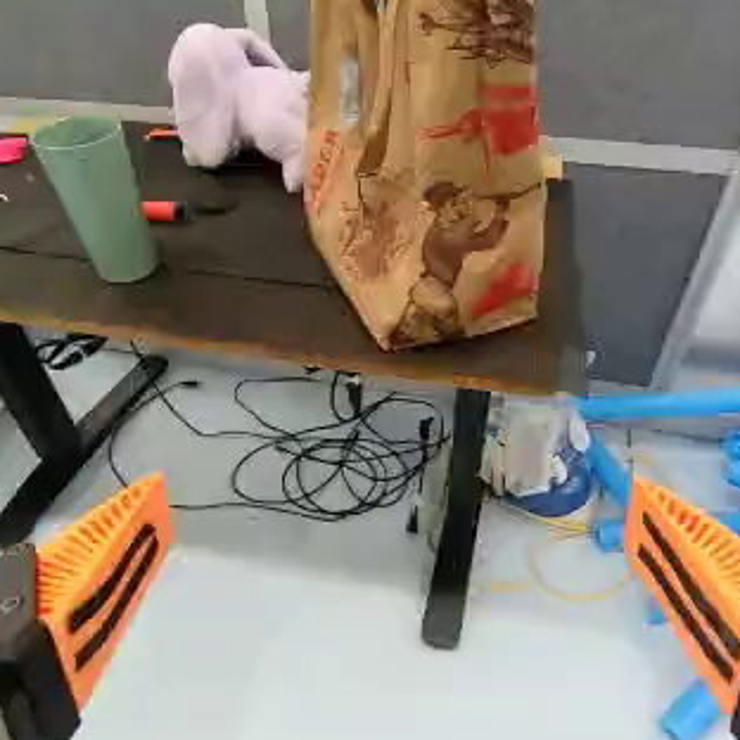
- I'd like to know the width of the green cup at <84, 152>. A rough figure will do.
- ~8 cm
